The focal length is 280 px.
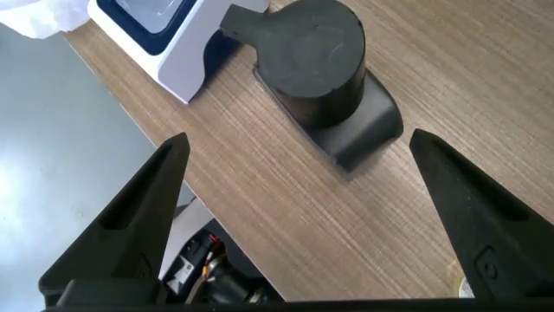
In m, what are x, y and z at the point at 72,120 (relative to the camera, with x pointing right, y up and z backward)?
(-0.862, 0.142, -1.186)

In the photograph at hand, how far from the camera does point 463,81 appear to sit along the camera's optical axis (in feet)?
0.622

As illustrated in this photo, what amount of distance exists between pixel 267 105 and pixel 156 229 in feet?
0.508

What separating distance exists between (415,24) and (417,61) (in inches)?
1.10

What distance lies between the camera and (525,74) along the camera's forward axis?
18.1 centimetres

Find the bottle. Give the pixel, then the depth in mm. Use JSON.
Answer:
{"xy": [320, 74], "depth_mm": 74}

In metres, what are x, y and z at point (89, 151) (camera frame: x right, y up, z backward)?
(-0.759, 0.014, -1.143)

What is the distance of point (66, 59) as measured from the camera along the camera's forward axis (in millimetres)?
1254

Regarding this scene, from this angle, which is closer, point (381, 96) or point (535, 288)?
point (535, 288)

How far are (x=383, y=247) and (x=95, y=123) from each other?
1277 millimetres

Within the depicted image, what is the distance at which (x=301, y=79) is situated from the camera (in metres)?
0.075

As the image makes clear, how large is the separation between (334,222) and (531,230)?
135 mm

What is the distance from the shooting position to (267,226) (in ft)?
0.698

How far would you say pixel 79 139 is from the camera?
1.163 metres

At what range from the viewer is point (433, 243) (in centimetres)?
18.2

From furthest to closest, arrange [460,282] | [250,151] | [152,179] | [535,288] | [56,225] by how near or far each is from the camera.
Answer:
[56,225] → [250,151] → [460,282] → [152,179] → [535,288]

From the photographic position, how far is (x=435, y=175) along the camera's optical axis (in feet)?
0.334

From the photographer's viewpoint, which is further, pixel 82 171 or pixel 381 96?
pixel 82 171
